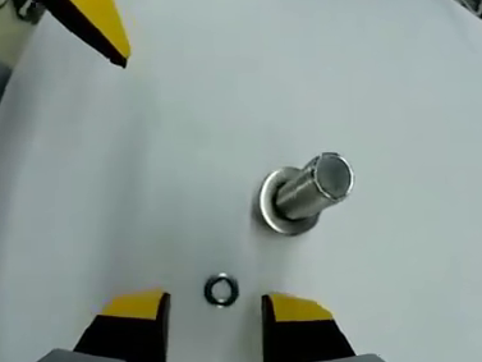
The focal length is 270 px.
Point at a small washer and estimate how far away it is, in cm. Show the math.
Location: (221, 279)
Edges: (203, 289), (238, 289)
Apparent size = 238 − 203 = 35 px
Real size ≈ 1.9 cm
Distance = focal length × real size / apparent size = 270 × 1.9 / 35 = 14.7 cm
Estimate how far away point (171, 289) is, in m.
0.140
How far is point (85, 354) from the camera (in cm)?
6.1
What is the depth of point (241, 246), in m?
0.147
